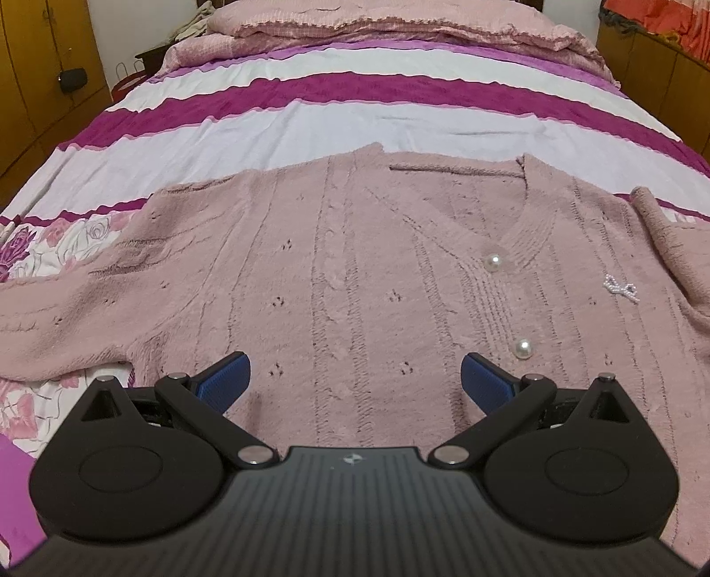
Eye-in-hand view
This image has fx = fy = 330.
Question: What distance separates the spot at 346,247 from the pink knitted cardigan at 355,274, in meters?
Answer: 0.026 m

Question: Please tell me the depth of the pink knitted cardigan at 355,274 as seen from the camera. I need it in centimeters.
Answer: 22.0 cm

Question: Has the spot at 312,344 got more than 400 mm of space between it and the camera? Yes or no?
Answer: No

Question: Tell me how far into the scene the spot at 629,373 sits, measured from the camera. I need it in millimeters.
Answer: 156 mm

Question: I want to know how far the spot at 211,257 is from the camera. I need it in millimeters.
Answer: 237 mm

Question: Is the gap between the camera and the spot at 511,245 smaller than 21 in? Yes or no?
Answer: Yes

